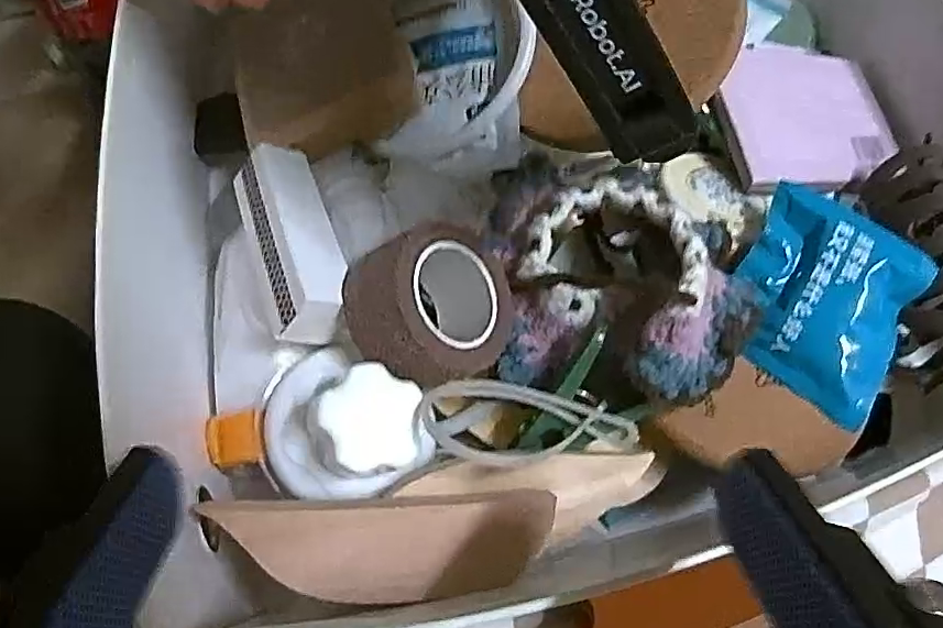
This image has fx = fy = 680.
Suppose the brown tape roll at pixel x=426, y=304 stays put and the blue packet at pixel x=830, y=274 is blown away from it. Would the blue packet at pixel x=830, y=274 drift to the right in the photo?
Answer:
Yes.
If the picture were rotated 90 degrees to the right, would the blue packet at pixel x=830, y=274 sit above or below the brown tape roll?
Answer:
Below.
